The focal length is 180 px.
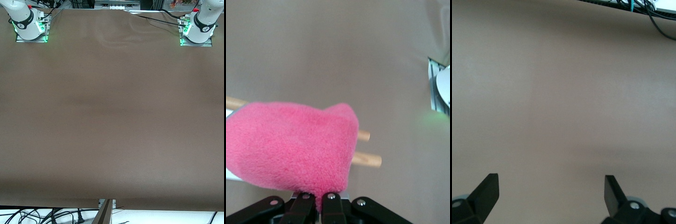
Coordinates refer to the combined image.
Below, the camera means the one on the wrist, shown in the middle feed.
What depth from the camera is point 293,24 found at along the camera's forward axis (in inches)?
15.89

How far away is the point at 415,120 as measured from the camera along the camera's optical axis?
1.493ft

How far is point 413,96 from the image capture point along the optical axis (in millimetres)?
485

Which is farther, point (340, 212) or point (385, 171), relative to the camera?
point (385, 171)

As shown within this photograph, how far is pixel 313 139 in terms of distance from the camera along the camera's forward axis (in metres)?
0.16

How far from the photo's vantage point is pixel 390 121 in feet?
1.38

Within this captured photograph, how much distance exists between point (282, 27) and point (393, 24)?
0.35 metres

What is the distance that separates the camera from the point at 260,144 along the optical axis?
0.481 ft

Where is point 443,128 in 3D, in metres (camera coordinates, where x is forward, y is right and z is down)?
(0.491, 0.286, 0.045)

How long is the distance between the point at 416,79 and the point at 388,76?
0.10m

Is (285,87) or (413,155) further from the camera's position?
(413,155)

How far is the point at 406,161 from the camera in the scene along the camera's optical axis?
40.2 centimetres

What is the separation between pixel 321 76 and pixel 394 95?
194 mm

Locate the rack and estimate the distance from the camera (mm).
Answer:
[365, 156], 221 mm

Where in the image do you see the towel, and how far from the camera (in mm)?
(287, 144), 149 mm

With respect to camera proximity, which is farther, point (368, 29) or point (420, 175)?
point (368, 29)

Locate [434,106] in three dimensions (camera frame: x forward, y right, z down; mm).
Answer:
(506, 267, -16)

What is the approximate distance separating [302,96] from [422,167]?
0.31 metres

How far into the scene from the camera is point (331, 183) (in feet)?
0.43
